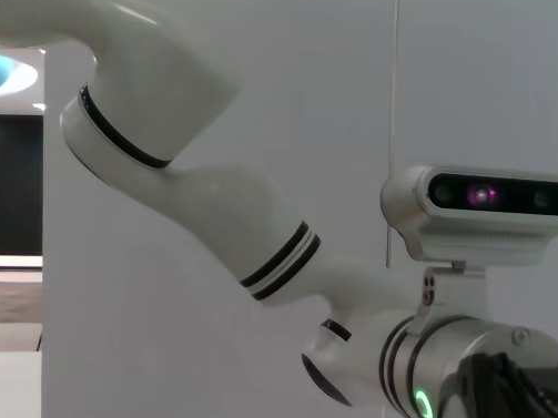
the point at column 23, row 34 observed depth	35 centimeters
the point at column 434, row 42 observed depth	67 centimeters
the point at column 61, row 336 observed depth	68 centimeters
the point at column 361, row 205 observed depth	68 centimeters
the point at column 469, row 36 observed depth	67 centimeters
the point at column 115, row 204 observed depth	68 centimeters
